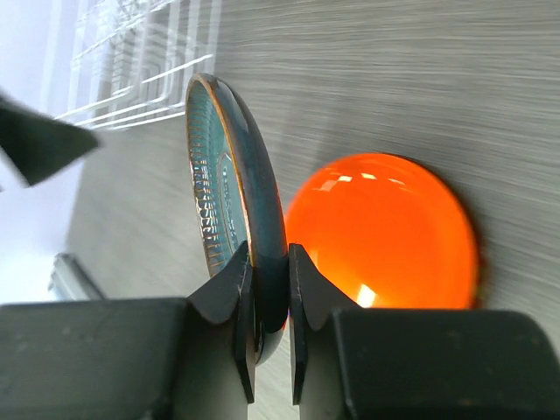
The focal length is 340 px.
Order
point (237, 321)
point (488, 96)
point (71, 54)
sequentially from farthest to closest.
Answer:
point (71, 54)
point (488, 96)
point (237, 321)

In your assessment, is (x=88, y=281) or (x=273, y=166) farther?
(x=88, y=281)

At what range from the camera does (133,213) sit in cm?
53.6

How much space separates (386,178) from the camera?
24.1 centimetres

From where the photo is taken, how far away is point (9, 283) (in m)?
0.70

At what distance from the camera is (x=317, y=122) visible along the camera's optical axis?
317 millimetres

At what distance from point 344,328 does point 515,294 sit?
22.1 centimetres

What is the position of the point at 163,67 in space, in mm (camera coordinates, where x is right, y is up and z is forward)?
(-179, 215, 517)

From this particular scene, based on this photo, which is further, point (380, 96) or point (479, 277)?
point (380, 96)

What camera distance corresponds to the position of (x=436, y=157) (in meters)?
0.24

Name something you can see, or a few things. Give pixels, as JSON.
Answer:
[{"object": "dark teal plate", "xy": [232, 175]}]

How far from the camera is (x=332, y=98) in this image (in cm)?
30.8

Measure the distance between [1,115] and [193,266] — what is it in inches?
9.53

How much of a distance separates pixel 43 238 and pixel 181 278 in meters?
0.47

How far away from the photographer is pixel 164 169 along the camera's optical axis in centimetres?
48.6

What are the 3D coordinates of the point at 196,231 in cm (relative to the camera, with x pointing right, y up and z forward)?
(-10.5, -2.7, 42.3)

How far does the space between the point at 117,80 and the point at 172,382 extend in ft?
2.29

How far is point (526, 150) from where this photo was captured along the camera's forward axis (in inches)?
8.23
